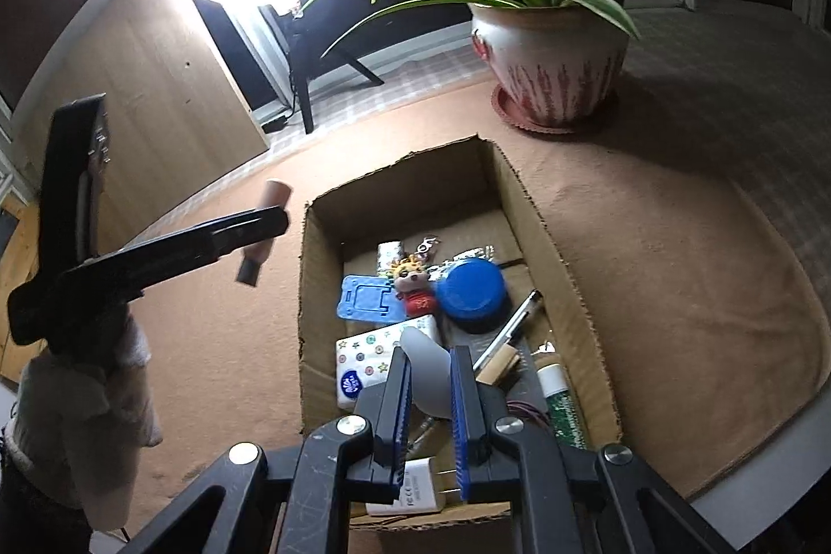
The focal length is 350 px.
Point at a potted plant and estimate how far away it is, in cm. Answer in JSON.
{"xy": [553, 40], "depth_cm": 23.8}
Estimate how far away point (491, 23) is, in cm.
25.7
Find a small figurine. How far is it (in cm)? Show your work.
Position in the image: (410, 278)
Opposite edges: (403, 259), (422, 315)
Apparent span = sqrt((422 - 403)**2 + (315 - 259)**2) = 59 px
Physical span ~ 4.5 cm
Depth = focal length * physical span / apparent span = 350 * 4.5 / 59 = 26.7 cm
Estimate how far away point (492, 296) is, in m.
0.246
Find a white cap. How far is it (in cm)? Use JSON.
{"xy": [553, 379], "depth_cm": 20.0}
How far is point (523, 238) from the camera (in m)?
0.263
